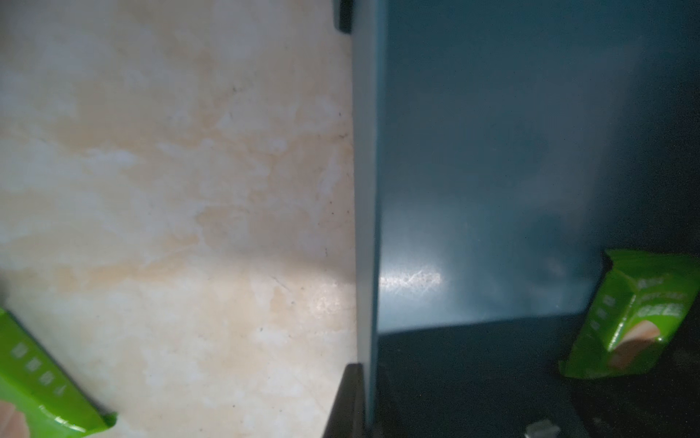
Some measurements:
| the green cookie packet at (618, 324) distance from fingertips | 13 cm |
